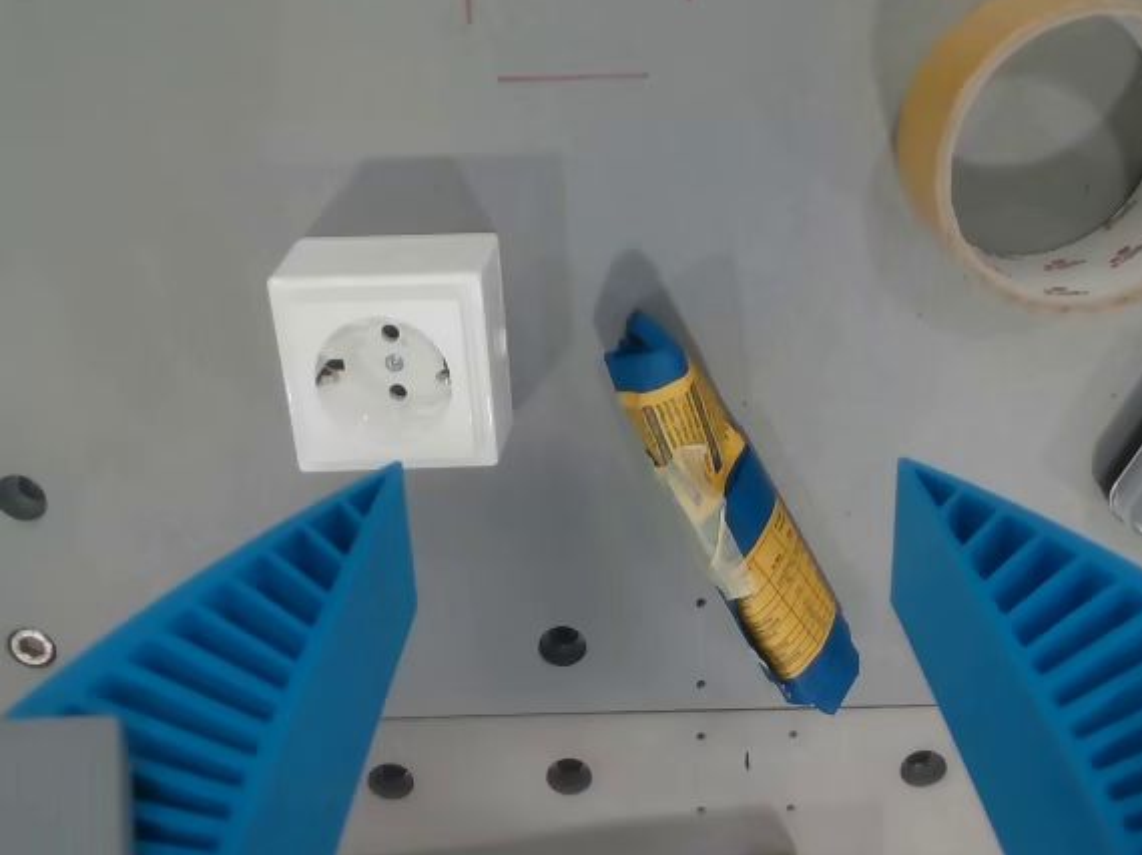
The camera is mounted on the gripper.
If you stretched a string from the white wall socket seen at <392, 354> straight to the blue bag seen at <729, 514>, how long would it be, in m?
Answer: Estimated: 0.119 m.
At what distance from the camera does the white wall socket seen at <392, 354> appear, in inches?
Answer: Roughly 14.6 in from the viewpoint.
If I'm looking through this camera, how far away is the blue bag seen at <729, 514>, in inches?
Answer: 15.6 in or so.
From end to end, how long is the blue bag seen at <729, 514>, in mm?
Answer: It comes to about 153 mm.
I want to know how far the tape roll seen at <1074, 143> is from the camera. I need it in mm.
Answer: Close to 379 mm.
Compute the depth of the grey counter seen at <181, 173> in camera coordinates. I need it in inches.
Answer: I'd estimate 14.8 in.
